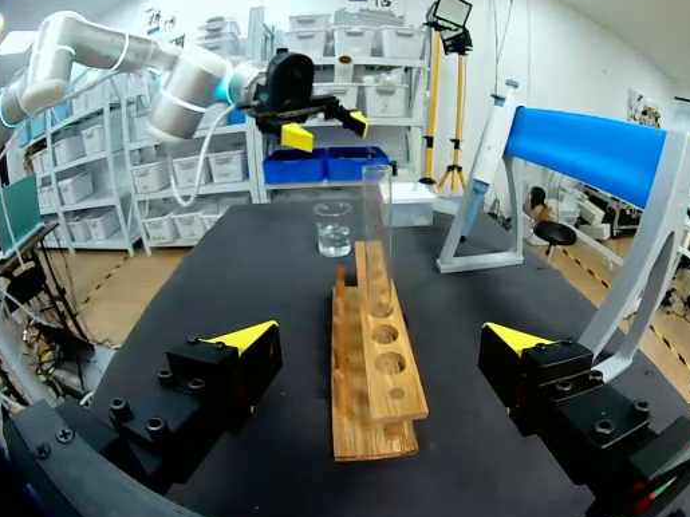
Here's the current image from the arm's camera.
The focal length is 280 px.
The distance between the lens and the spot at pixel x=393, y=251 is 51.8 cm.
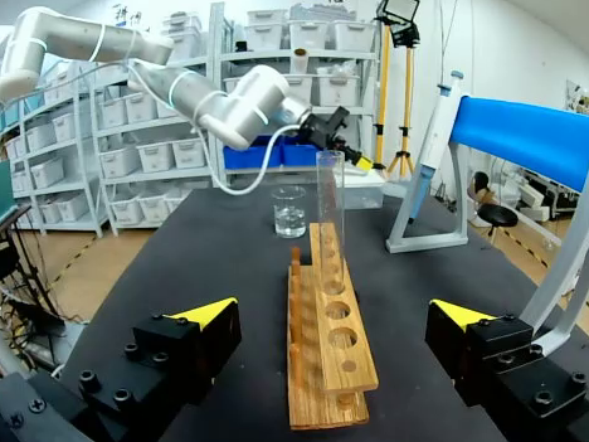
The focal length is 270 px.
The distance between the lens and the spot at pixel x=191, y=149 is 191.3 cm.
